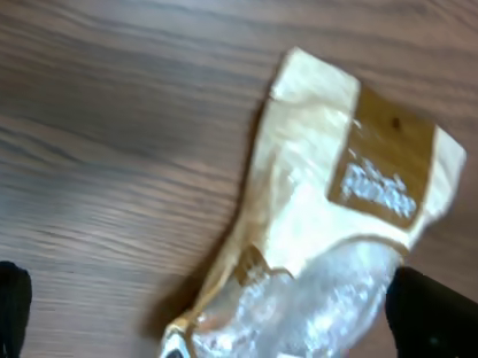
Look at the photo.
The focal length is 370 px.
Question: Right or left: which way to slide the gripper toward the packet?
Answer: Right

